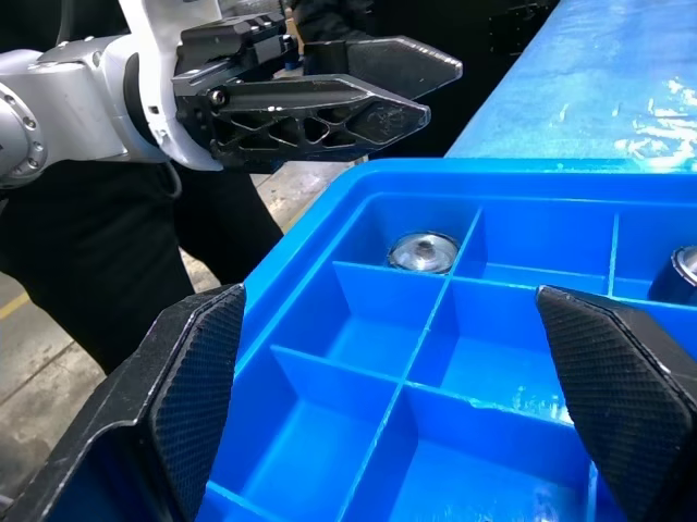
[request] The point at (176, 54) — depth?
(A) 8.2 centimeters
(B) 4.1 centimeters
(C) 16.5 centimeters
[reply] (C)
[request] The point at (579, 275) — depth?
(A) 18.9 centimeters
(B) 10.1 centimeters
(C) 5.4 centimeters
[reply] (A)
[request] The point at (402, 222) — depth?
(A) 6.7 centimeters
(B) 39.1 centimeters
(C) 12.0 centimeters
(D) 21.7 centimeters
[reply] (D)
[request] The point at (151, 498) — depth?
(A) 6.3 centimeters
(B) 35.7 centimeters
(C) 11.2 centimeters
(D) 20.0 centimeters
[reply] (A)
